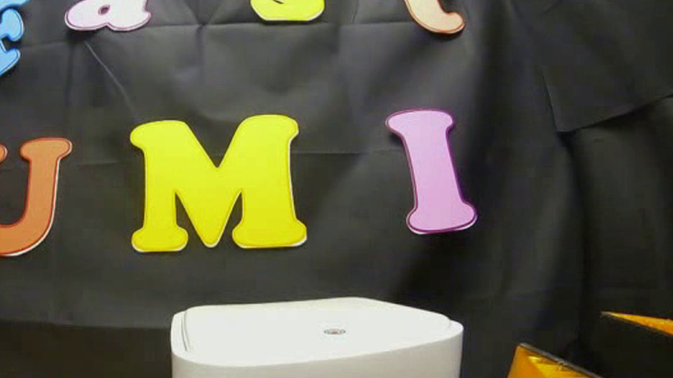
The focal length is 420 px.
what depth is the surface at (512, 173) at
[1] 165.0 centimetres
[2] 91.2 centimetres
2
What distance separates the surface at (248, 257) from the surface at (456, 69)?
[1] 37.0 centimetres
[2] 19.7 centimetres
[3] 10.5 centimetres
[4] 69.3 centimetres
4
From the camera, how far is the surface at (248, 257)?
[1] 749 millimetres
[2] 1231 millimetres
1
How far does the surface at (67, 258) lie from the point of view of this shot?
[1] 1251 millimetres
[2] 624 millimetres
2
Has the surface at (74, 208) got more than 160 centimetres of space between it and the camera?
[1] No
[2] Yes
1
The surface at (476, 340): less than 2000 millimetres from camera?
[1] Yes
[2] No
1
